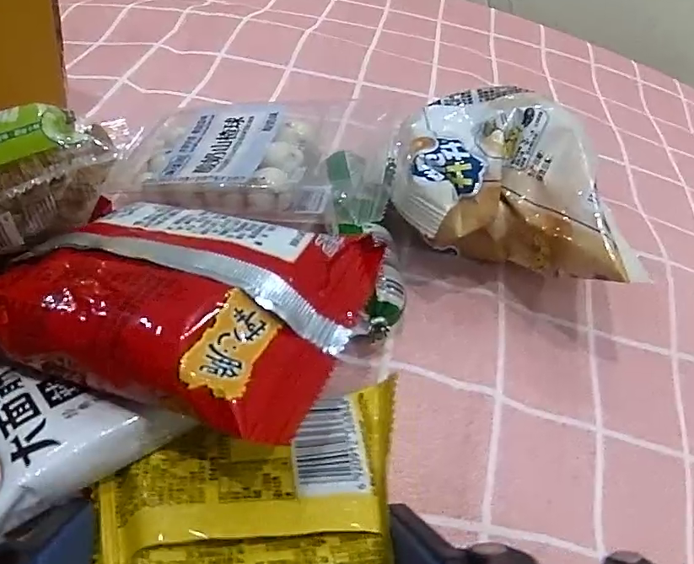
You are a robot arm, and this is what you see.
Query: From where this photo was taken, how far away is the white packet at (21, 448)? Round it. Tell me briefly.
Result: Close to 5 inches.
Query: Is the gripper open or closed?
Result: Open, with its jaws apart
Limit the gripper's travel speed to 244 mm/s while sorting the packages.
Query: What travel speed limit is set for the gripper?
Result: The travel speed limit is 244 mm/s.
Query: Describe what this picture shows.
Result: Several packaged snacks, including red, yellow and white packets and a clear container of round white pieces, lie on a pink cloth with a white grid pattern.
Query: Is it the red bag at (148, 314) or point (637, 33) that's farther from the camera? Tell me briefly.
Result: Point (637, 33), it's more distant.
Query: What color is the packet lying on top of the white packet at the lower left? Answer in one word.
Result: Red
